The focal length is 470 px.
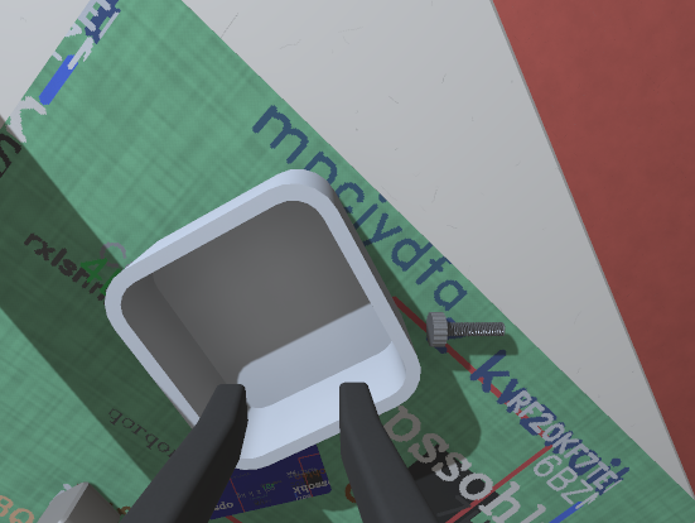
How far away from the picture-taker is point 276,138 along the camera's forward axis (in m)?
0.232

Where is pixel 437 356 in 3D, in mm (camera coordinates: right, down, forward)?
(53, 56, 277)

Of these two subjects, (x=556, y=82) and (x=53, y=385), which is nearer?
(x=53, y=385)

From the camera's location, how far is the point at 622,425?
0.300m

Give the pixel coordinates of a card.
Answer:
(275,484)

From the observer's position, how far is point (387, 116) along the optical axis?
9.14 inches

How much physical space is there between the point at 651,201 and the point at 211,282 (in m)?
1.270

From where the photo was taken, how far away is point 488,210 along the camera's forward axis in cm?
25.0

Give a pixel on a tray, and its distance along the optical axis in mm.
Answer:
[266,315], 259 mm

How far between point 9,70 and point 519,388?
0.320 m

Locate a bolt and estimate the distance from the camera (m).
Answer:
(444,329), 0.251 m

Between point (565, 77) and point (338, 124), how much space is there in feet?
3.460

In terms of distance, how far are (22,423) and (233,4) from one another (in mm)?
269

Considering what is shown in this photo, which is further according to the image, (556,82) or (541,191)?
(556,82)

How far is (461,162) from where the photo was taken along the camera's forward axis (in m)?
0.241

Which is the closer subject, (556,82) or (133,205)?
(133,205)

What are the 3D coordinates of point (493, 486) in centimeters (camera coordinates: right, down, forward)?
(9.6, 14.9, 31.0)

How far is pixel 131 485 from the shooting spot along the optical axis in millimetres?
296

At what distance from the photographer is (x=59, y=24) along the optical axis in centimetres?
21.1

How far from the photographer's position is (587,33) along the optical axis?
106.2cm
